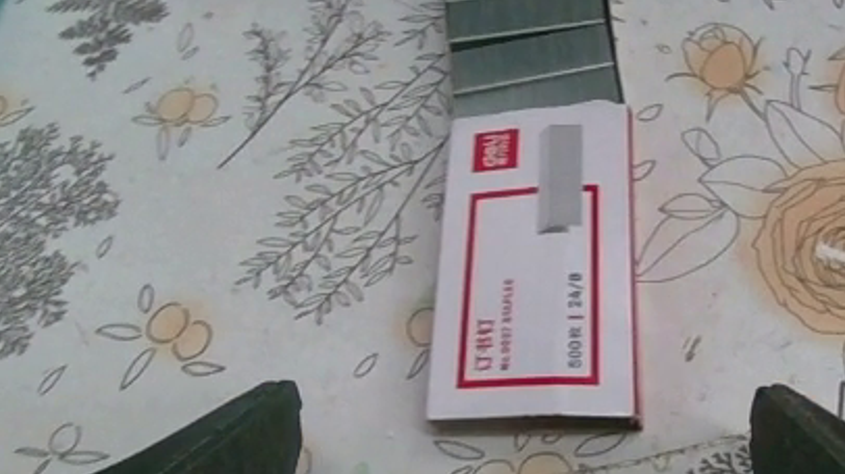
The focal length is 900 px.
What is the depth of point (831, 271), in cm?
17.9
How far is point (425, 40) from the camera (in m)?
0.22
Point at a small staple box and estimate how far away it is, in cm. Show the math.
Location: (533, 308)
Edges: (446, 175), (629, 175)
Apparent size = 629 - 446 = 183 px
Real size ≈ 3.8 cm
Depth = focal length × real size / apparent size = 900 × 3.8 / 183 = 18.7 cm
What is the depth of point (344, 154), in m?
0.21
